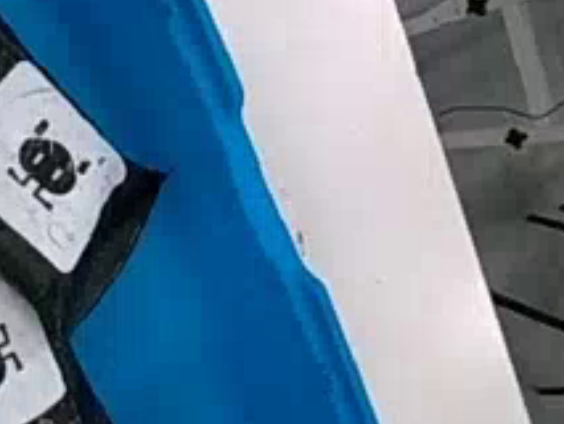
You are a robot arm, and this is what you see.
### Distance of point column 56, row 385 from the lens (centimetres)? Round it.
22 cm

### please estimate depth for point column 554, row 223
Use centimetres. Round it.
181 cm

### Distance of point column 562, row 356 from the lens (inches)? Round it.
78 in

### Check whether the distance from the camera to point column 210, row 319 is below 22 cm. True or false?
False

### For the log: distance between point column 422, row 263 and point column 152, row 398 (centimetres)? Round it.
21 cm

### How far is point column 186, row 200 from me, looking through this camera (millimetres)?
267 mm

